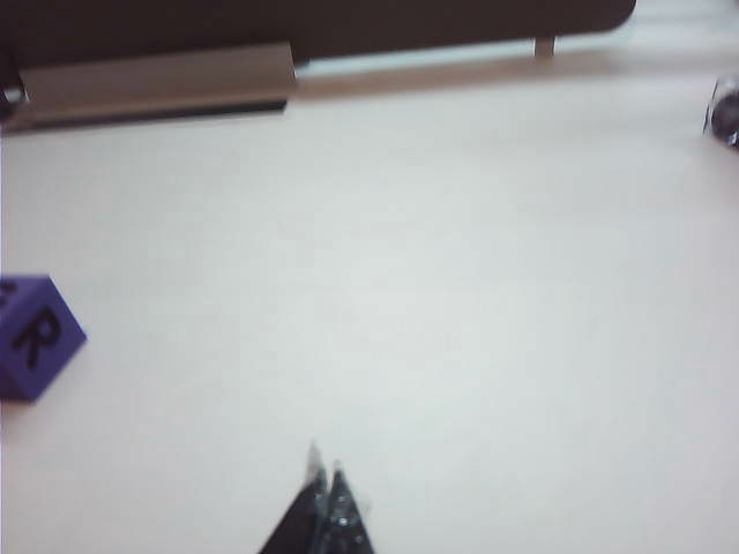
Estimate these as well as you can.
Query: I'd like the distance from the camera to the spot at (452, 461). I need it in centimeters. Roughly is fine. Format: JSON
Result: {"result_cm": 23}
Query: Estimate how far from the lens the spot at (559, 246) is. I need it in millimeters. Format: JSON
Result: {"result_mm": 344}
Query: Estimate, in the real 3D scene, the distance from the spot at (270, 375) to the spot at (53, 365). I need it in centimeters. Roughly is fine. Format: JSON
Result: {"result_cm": 12}
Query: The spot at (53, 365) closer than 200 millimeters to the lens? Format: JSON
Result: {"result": false}
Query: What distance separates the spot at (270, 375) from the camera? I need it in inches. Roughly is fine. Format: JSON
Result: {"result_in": 11}
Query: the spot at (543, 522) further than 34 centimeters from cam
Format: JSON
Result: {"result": false}
